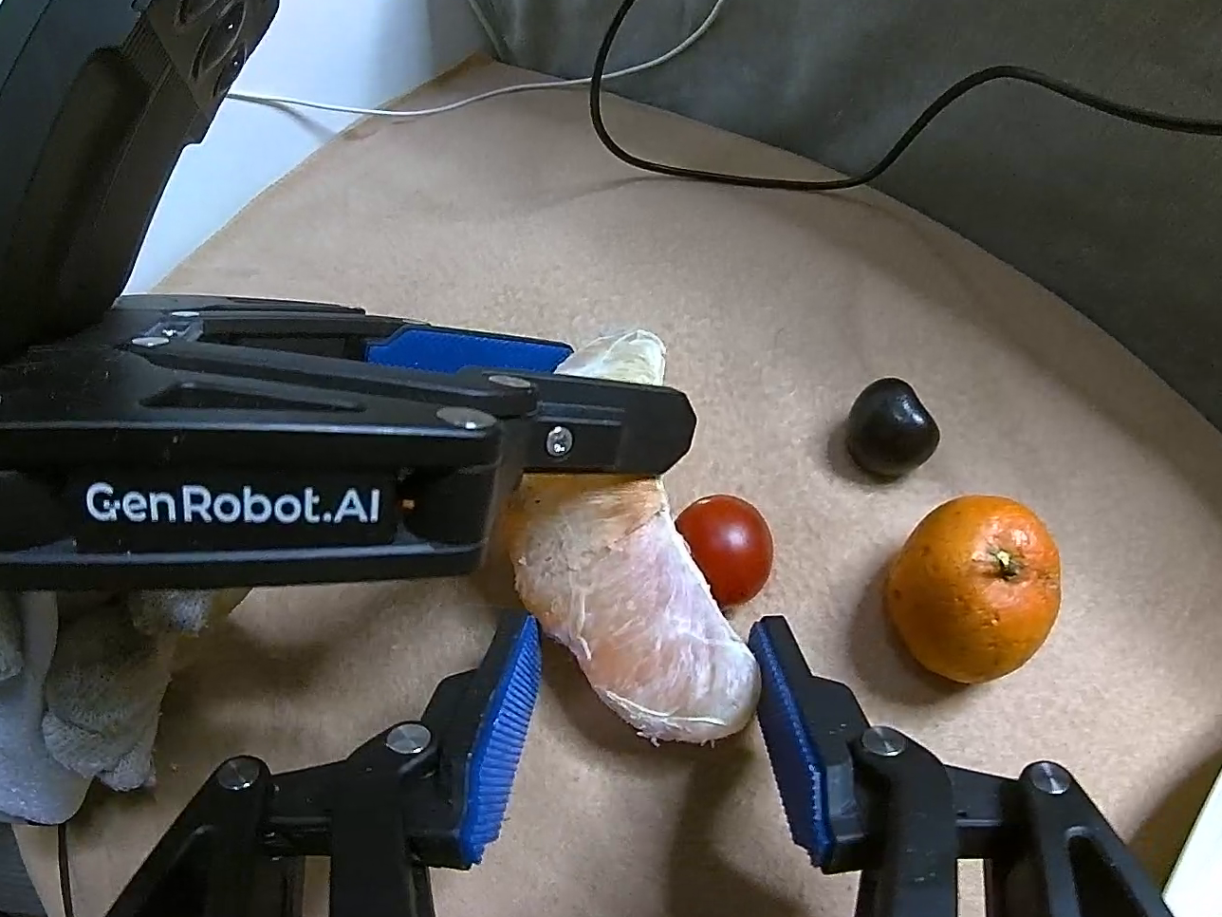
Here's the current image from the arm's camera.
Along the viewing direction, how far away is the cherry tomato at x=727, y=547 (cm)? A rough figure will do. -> Roughly 12 centimeters
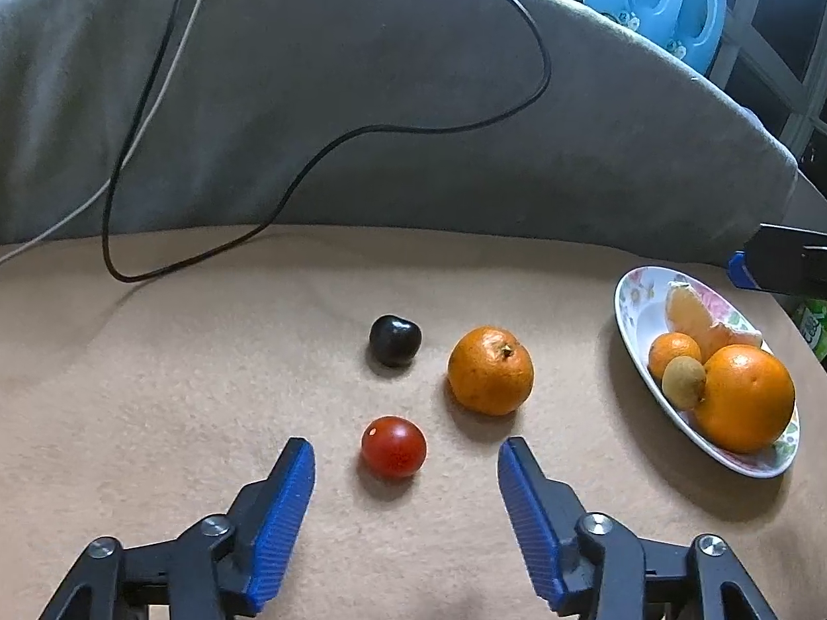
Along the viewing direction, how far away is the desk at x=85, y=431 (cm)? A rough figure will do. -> Roughly 13 centimeters
